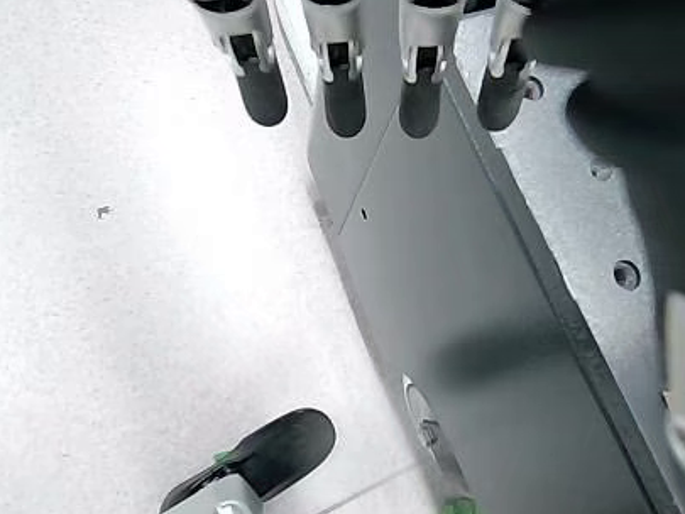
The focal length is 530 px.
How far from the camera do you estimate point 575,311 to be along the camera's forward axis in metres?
0.214

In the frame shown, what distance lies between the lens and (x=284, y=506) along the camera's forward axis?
56.1cm

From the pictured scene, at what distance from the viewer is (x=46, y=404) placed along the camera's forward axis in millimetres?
573

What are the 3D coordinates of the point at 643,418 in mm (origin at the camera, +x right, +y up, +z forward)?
(122, -65, 199)

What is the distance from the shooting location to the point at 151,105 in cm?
70.3

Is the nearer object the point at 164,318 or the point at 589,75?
the point at 589,75

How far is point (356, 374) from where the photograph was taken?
2.031 ft

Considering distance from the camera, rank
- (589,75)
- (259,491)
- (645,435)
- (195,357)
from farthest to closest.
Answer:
1. (195,357)
2. (259,491)
3. (645,435)
4. (589,75)

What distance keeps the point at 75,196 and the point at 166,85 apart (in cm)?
18.2

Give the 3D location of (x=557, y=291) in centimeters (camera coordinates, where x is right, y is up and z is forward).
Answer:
(9.3, -1.5, 21.9)

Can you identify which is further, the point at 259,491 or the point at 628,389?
the point at 259,491

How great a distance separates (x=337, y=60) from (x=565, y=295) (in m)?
0.132

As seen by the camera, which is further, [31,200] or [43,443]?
[31,200]

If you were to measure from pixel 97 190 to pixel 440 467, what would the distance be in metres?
0.509

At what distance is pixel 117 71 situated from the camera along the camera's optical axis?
2.336 ft

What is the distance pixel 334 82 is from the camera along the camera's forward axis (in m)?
0.167

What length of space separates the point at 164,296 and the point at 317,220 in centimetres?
20.0

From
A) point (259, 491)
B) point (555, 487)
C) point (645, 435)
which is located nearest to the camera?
point (645, 435)

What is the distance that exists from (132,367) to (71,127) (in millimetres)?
300

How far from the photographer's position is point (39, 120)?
67.8 cm

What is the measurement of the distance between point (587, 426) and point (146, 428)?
0.482 m

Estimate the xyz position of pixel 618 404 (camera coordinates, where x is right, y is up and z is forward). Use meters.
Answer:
(0.114, -0.061, 0.204)

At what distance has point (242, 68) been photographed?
0.504 ft
